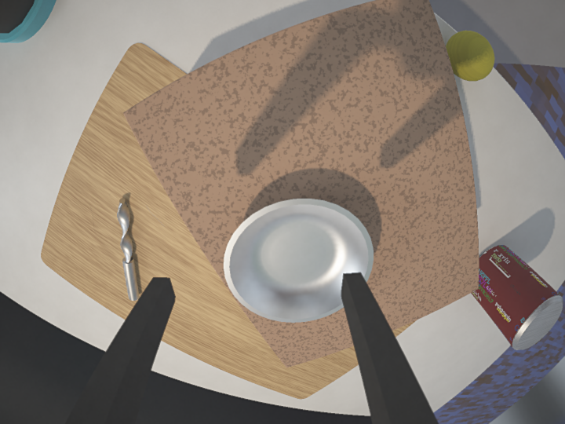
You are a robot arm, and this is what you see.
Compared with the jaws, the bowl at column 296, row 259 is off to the right.
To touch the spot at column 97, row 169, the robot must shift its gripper 15.1 cm to the left, 0.8 cm up and 13.9 cm forward.
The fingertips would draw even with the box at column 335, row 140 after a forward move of 6.1 cm.
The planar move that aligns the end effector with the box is 3.8 cm to the right and 4.1 cm up.
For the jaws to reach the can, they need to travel 24.3 cm to the right, 10.0 cm down and 7.1 cm forward.
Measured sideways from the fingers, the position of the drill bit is 13.3 cm to the left.
